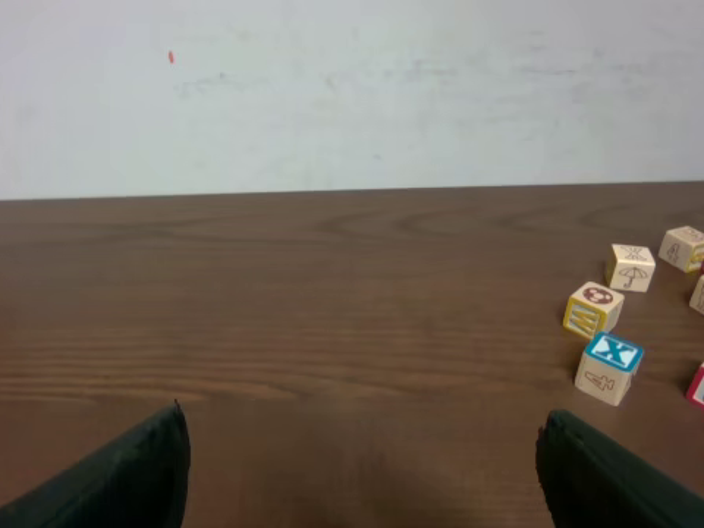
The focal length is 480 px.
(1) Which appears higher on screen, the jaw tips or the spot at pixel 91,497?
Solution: In the shot, the jaw tips appear higher than the spot at pixel 91,497.
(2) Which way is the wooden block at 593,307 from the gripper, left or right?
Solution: Right, as far as I can tell.
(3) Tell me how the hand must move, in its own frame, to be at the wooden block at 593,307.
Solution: Shift 16.6 cm to the right, 10.7 cm down and 22.6 cm forward.
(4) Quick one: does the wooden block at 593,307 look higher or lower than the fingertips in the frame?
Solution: In the frame, the wooden block at 593,307 appears higher than the fingertips.
